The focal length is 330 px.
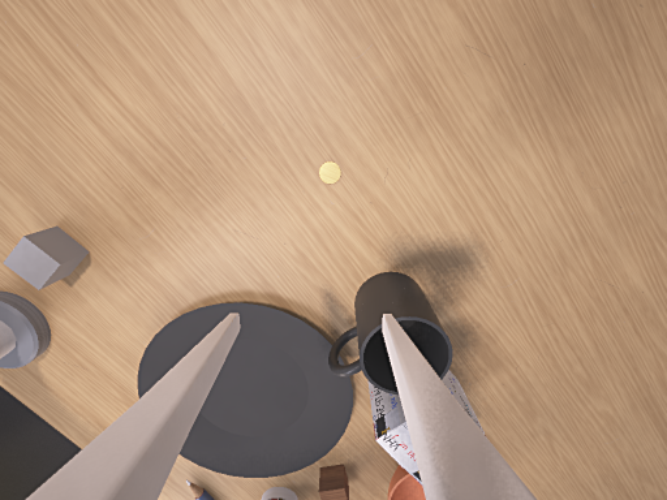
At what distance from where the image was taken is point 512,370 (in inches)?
15.29

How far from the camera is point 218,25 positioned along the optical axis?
0.928ft

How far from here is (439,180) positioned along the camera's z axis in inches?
12.63

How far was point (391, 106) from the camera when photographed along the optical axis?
0.30 m

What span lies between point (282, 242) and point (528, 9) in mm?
299

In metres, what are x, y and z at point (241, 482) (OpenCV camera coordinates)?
(-0.126, 0.319, 0.452)

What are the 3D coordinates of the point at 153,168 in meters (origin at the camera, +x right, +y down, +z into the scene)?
(-0.176, -0.080, 0.321)

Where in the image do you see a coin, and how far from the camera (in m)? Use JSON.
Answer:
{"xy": [330, 172], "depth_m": 0.318}

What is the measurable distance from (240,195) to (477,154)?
0.23m

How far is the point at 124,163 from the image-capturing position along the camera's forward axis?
0.32 metres

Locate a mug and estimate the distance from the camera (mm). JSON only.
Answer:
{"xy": [403, 306], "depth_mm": 277}

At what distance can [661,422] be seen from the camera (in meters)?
0.41

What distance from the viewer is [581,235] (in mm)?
336

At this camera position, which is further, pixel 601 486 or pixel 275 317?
pixel 601 486

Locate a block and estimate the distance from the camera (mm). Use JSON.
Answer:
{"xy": [46, 257], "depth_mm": 310}

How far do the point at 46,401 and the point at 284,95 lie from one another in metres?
0.47

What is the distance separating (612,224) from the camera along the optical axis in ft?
1.09

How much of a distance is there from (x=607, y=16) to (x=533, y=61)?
65 millimetres

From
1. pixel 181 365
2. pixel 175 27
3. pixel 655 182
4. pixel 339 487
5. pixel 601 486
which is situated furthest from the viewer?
pixel 601 486

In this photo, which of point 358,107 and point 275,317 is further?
point 275,317

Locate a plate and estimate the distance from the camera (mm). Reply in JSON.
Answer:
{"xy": [257, 392], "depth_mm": 399}
